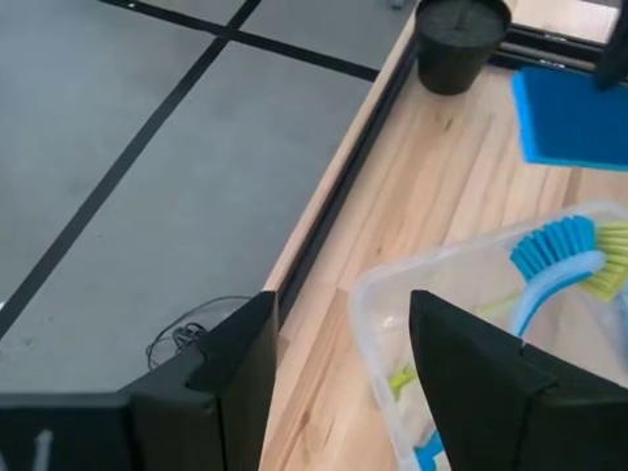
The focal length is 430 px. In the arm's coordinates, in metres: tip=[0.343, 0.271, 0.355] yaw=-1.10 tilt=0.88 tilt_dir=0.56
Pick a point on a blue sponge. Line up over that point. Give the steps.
Blue sponge: pixel (580, 119)
Going straight down, the gripper lands at: (358, 439)
Offset right in the picture ≈ 0.160 m
Offset up in the picture ≈ 0.173 m
Picture right, in the arm's axes = (cos(yaw), sin(yaw)) = (cos(-1.10), sin(-1.10)) = (0.454, -0.891)
Picture up, in the arm's axes = (-sin(yaw), cos(yaw)) = (0.891, 0.454)
Move = offset right · picture right + offset up · picture up = 0.160 · (0.454, -0.891) + 0.173 · (0.891, 0.454) = (0.227, -0.064) m
New position = tip + move = (0.343, 0.271) + (0.227, -0.064) = (0.570, 0.207) m
Distance to move = √(0.227² + (-0.064)²) = 0.236 m
Already lined up (within 0.02 m)? 0.236 ≥ 0.02, so no
